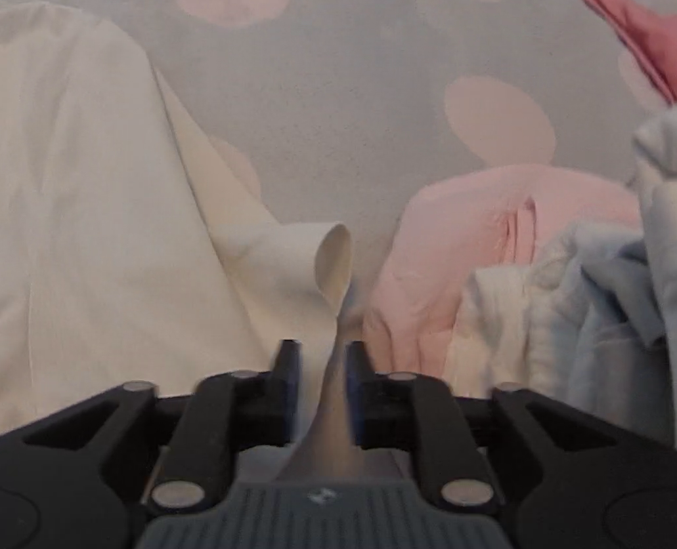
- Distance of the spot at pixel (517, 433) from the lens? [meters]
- roughly 0.074 m
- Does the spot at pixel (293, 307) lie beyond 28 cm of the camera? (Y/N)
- N
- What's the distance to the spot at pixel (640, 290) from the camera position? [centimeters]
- roughly 9.9 cm
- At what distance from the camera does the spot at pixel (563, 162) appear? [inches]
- roughly 10.4 in
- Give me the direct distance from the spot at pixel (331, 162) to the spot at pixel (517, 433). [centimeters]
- roughly 18.1 cm
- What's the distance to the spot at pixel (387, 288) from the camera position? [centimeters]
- roughly 20.0 cm
